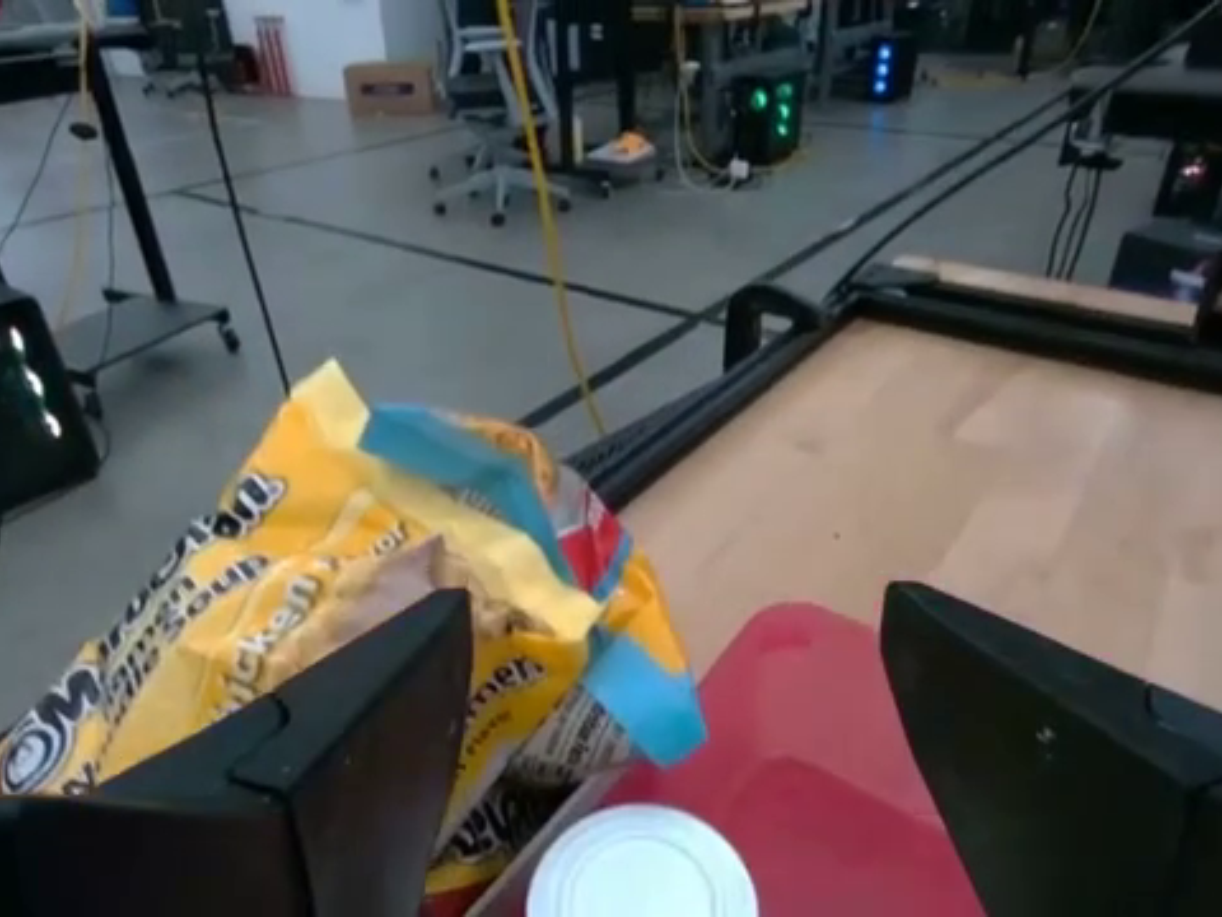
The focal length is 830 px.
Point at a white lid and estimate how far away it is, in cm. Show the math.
Pixel: (642, 862)
Endpoints: (540, 860), (742, 860)
Apparent size = 742 - 540 = 202 px
Real size ≈ 4.0 cm
Distance from the camera = focal length * real size / apparent size = 830 * 4.0 / 202 = 16.4 cm
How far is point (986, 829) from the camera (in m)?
0.083
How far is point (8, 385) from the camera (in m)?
1.999
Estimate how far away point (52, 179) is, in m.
4.514
